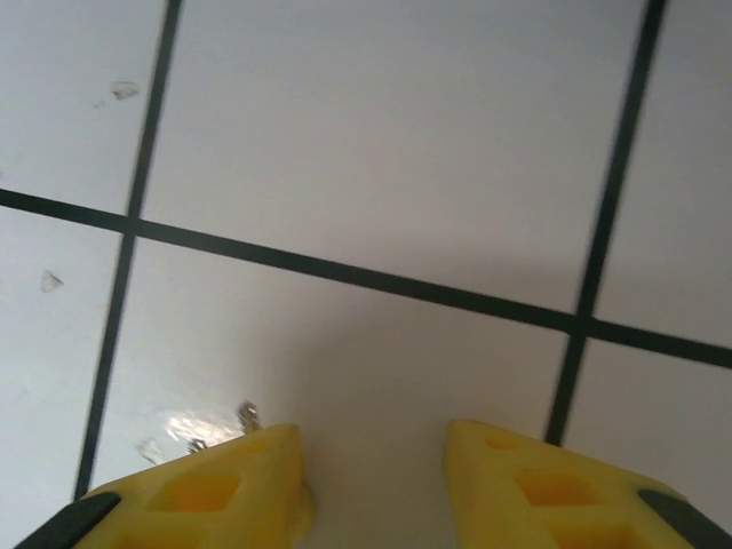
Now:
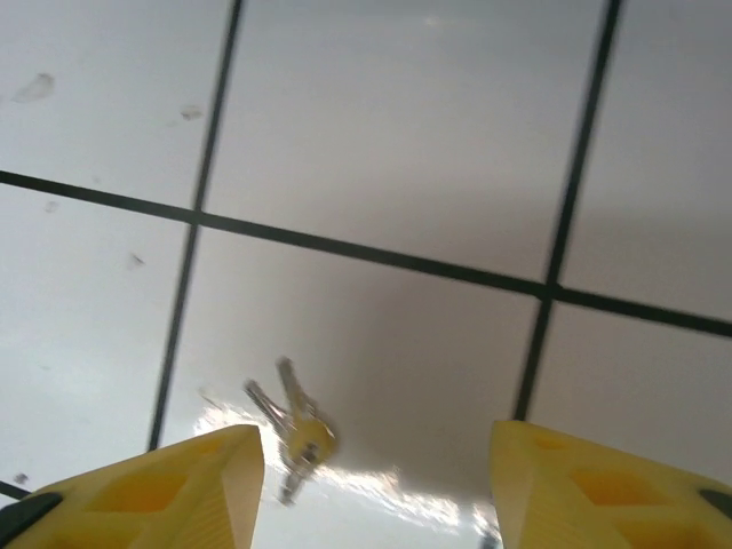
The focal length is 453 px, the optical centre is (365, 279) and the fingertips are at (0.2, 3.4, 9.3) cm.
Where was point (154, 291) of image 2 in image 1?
[78, 316]
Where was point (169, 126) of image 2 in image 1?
[96, 107]
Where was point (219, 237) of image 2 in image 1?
[160, 250]
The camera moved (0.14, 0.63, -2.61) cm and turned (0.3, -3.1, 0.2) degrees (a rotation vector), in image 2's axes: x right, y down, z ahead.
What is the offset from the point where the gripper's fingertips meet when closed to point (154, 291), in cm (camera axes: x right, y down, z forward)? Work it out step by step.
Match in image 1: (78, 316)
Lens distortion: small
Without the rotation = (78, 316) rotated by (-0.3, 3.1, -0.2) degrees = (111, 318)
Parallax in x = 111 − 154 = -43 px
Pixels from centre = 111 − 365 = -254 px
Depth = (focal length × move right − pixels from centre × move ahead) ÷ parallax = (453 × 0.14 − (-254) × (-2.61)) ÷ (-43) = (63.42 − 662.94) ÷ (-43) = -599.52 ÷ (-43) = 13.9 cm
Right of the camera = (x − centre x) × depth ÷ focal length = (154 − 365) × 13.9 ÷ 453 = -6.5 cm
Down from the camera = (y − centre y) × depth ÷ focal length = (291 − 279) × 13.9 ÷ 453 = 0.4 cm
From the fingertips = (right, down, depth) − fingertips = (-6.5, 0.4, 13.9) − (0.2, 3.4, 9.3) = (-6.7, -3.0, 4.6) cm
Between the fingers? no
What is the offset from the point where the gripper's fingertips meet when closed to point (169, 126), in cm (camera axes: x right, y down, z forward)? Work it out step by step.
Match in image 1: (96, 107)
Lens distortion: small
Without the rotation = (96, 107) rotated by (-0.3, 3.1, -0.2) degrees = (128, 116)
Parallax in x = 128 − 169 = -41 px
Pixels from centre = 128 − 365 = -237 px
Depth = (focal length × move right − pixels from centre × move ahead) ÷ parallax = (453 × 0.14 − (-237) × (-2.61)) ÷ (-41) = (63.42 − 618.57) ÷ (-41) = -555.15 ÷ (-41) = 13.5 cm
Right of the camera = (x − centre x) × depth ÷ focal length = (169 − 365) × 13.5 ÷ 453 = -5.8 cm
Down from the camera = (y − centre y) × depth ÷ focal length = (126 − 279) × 13.5 ÷ 453 = -4.6 cm
From the fingertips = (right, down, depth) − fingertips = (-5.8, -4.6, 13.5) − (0.2, 3.4, 9.3) = (-6.0, -8.0, 4.2) cm
Between the fingers? no
